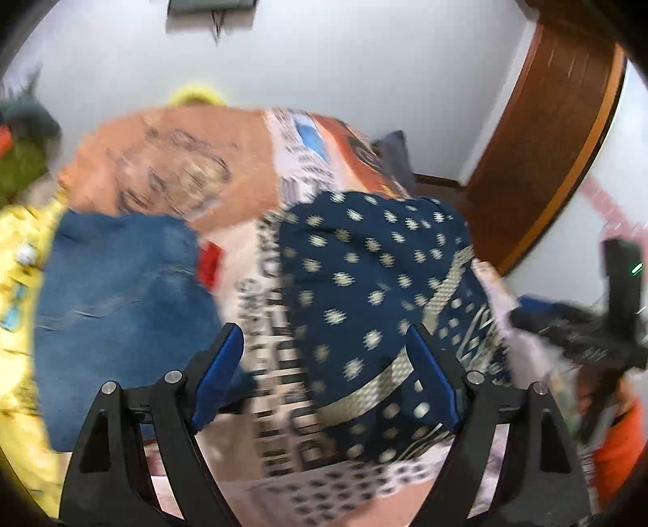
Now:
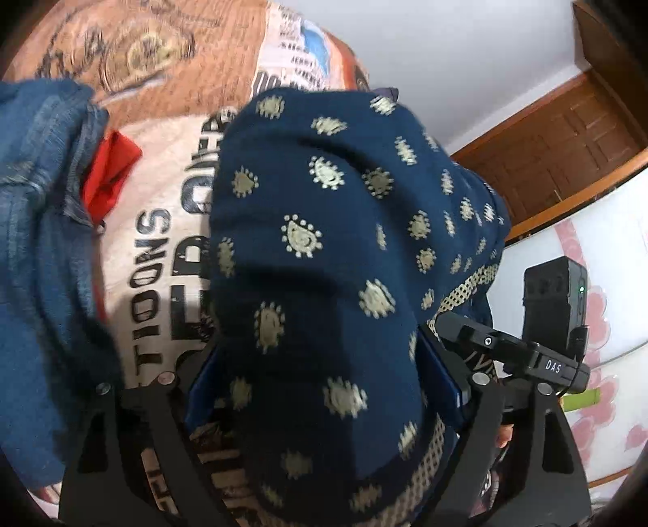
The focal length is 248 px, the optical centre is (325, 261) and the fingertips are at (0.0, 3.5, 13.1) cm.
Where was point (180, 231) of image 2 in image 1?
[265, 287]
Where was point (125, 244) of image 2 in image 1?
[234, 299]
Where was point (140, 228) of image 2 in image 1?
[240, 290]
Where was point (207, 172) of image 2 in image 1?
[271, 254]
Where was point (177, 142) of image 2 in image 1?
[245, 240]
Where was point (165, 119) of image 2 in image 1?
[231, 227]
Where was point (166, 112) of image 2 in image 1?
[229, 222]
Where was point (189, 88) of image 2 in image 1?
[238, 203]
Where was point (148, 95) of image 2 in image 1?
[213, 213]
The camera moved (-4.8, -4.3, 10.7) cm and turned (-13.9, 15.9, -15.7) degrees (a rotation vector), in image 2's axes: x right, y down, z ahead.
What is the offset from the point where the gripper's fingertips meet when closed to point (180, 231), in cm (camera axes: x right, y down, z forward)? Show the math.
Same point in image 1: (265, 287)
Lens distortion: too large to triangulate
Depth by eye: about 12.5 cm
Right of the camera: about -8.3 cm
Down from the camera: about -1.7 cm
Offset = (right, down, depth) - fingertips = (-8.3, -1.7, 12.5) - (0.0, 3.5, 13.1) = (-8.3, -5.2, -0.6) cm
Between the fingers? no
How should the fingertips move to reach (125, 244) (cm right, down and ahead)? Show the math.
Same point in image 1: (234, 299)
Lens distortion: too large to triangulate
Depth by eye: about 11.3 cm
Right of the camera: about -11.9 cm
Down from the camera: about -1.0 cm
Offset = (right, down, depth) - fingertips = (-11.9, -1.0, 11.3) - (0.0, 3.5, 13.1) = (-11.9, -4.5, -1.8) cm
Between the fingers? no
